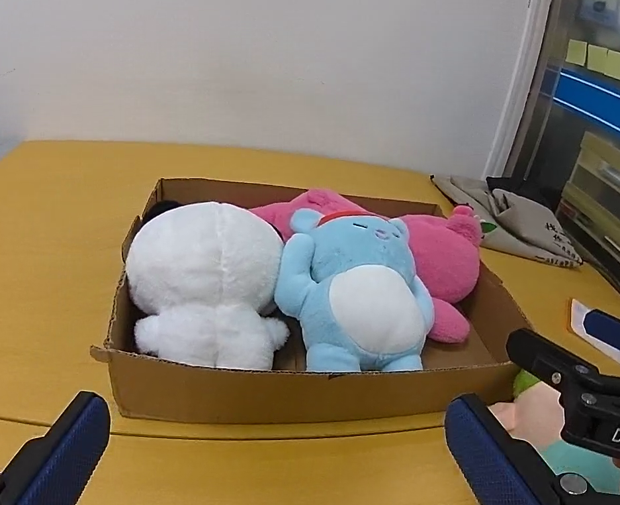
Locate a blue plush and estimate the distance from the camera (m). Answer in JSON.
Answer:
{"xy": [360, 300], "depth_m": 0.353}

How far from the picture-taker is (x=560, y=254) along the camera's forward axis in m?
0.805

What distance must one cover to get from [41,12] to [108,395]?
35.22 inches

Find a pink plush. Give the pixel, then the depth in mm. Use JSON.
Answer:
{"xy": [442, 264], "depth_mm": 482}

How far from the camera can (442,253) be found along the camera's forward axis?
1.586 feet

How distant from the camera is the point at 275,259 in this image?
1.267 feet

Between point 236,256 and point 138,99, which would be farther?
point 138,99

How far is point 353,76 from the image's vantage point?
0.940 meters

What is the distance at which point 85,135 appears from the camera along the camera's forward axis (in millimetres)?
871

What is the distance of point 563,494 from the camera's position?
0.066 metres

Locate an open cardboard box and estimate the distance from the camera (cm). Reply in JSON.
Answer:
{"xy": [304, 397], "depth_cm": 32.5}

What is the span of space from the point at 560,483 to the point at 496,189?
1.013m

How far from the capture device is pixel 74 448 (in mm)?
83

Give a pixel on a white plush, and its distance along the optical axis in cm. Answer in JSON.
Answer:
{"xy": [204, 283], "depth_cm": 34.1}

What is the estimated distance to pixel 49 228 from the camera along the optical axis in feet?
1.739

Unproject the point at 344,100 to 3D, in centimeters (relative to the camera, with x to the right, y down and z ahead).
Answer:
(9.0, -38.0, 97.0)

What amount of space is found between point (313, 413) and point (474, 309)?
1.006ft

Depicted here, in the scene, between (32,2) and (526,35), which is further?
(526,35)

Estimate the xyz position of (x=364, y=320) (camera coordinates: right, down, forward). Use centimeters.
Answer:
(4.7, 5.8, 34.8)

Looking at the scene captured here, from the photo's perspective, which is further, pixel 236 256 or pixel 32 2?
pixel 32 2

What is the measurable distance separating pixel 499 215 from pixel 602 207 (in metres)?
0.365
